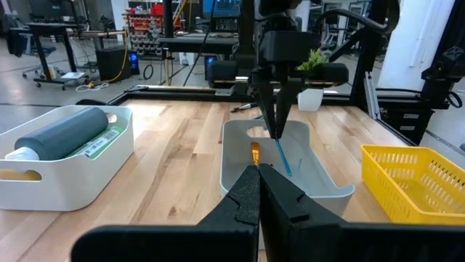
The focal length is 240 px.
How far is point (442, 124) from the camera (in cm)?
195.2
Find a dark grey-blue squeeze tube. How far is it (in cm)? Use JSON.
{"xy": [62, 135], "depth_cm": 33.7}
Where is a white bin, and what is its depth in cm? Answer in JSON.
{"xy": [43, 171], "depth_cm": 27.7}
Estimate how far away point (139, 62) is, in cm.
401.9
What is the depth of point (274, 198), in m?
0.073
